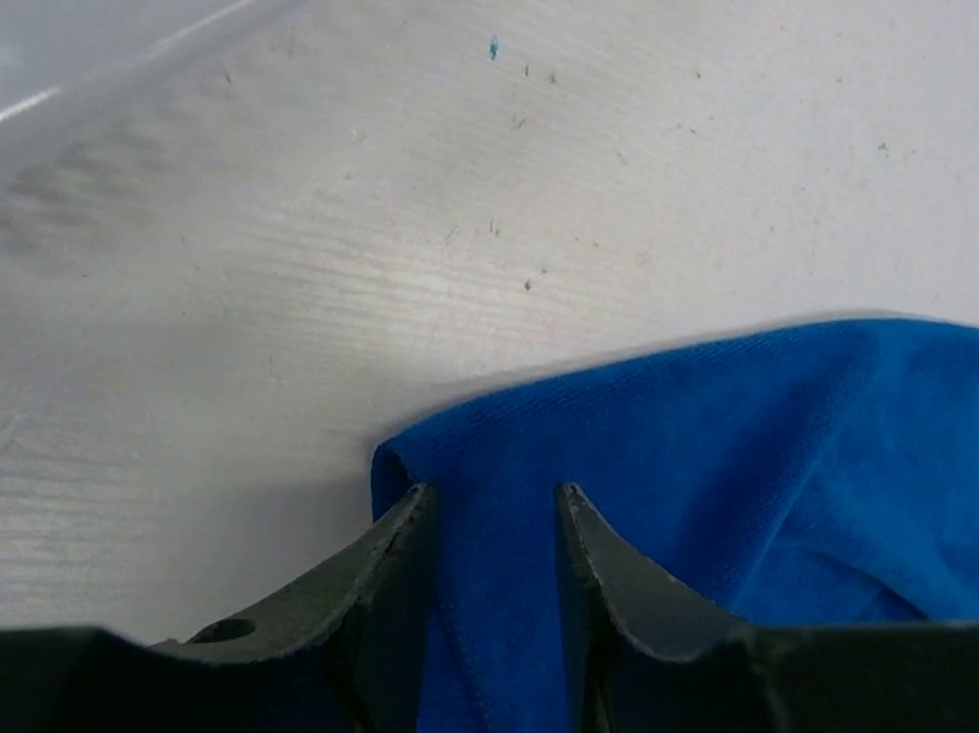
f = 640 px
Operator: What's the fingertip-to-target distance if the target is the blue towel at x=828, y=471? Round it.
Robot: Around 5 in.
